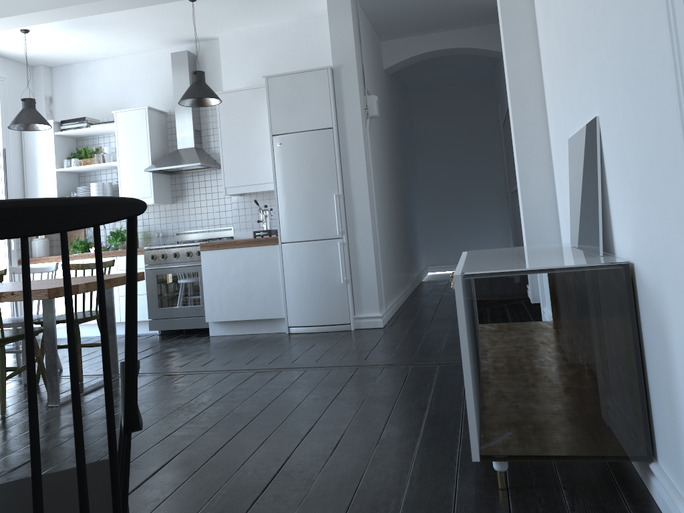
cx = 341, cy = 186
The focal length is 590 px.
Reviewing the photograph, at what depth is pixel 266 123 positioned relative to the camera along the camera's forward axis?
19.0 feet

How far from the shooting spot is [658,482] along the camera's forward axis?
70.0 inches

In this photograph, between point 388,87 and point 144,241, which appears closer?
point 144,241

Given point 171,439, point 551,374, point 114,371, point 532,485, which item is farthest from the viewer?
point 551,374

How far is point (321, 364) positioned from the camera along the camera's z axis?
398 cm

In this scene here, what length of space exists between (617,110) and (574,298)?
20.0 feet

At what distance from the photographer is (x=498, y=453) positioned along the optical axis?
751 centimetres

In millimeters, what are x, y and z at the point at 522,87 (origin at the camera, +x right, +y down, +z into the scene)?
(1099, -599, 3576)

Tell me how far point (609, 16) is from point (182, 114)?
17.1 feet

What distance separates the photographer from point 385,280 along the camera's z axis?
18.5 ft

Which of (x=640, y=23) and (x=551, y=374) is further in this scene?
(x=551, y=374)

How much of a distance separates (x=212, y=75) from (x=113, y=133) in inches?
53.2

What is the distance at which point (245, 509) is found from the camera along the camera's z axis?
200cm

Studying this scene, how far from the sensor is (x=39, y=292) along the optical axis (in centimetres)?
344

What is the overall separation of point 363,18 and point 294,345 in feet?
10.8

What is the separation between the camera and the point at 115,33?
19.9 feet

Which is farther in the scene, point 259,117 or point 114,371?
point 259,117

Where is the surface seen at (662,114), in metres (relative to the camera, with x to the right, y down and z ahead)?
(0.78, -0.17, 1.42)

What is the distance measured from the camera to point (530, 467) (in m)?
2.12

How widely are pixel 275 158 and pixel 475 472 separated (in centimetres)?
369

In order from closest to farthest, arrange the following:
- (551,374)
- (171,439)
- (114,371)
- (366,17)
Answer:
1. (171,439)
2. (114,371)
3. (366,17)
4. (551,374)

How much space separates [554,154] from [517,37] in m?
0.77

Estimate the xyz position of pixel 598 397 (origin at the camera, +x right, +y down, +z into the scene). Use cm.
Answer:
(322, 265, 740)
